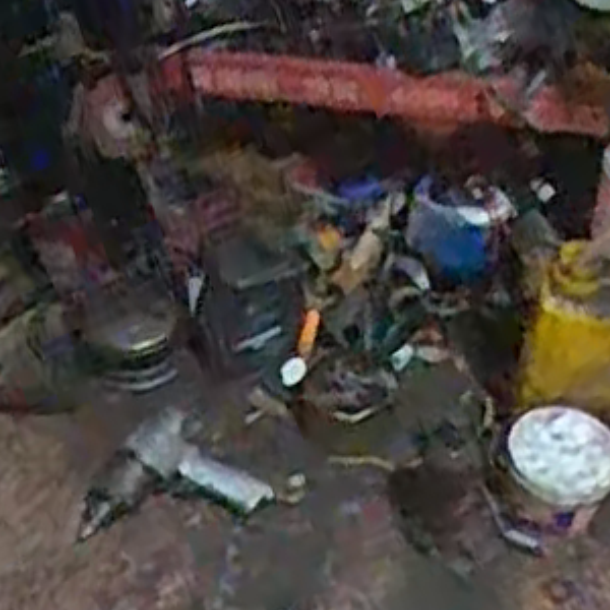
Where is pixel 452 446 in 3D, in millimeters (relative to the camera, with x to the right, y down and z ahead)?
(175, 170, 1592)

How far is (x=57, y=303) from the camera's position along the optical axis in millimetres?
1723

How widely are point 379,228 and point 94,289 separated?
387 mm

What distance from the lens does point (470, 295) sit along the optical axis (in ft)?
5.79

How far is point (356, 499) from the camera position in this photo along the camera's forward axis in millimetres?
1589

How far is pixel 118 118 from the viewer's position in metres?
1.61

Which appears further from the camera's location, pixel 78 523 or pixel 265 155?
pixel 265 155

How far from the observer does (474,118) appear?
1592 mm

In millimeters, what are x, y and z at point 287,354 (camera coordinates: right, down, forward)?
(-24, 66, 1733)

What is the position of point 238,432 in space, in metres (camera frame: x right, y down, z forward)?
(-0.084, 0.160, 1.644)

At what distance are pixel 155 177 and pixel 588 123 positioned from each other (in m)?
0.54

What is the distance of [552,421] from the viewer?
61.63 inches

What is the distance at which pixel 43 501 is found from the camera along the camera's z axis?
1.54 metres

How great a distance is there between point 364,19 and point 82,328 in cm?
55.2

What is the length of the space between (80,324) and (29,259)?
11.2 centimetres

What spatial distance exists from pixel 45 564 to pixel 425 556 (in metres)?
0.45

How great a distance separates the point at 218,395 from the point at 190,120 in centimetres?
37.2

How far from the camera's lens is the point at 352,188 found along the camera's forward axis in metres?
1.71

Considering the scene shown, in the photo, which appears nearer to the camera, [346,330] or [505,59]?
[505,59]

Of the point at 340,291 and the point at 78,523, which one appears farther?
the point at 340,291

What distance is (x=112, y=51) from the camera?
60.86 inches
